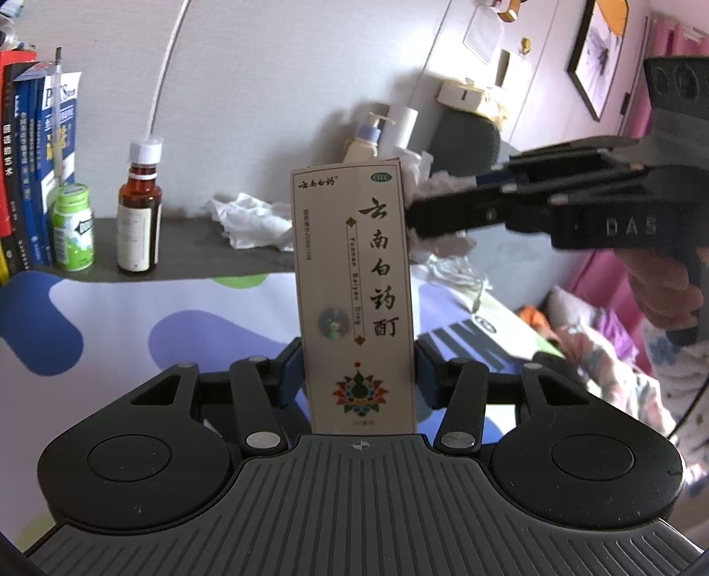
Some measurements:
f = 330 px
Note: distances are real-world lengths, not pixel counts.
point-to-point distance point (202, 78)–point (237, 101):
59 mm.
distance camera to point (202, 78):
317 mm.
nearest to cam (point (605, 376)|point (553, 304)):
Point (605, 376).
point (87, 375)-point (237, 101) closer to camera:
Point (87, 375).
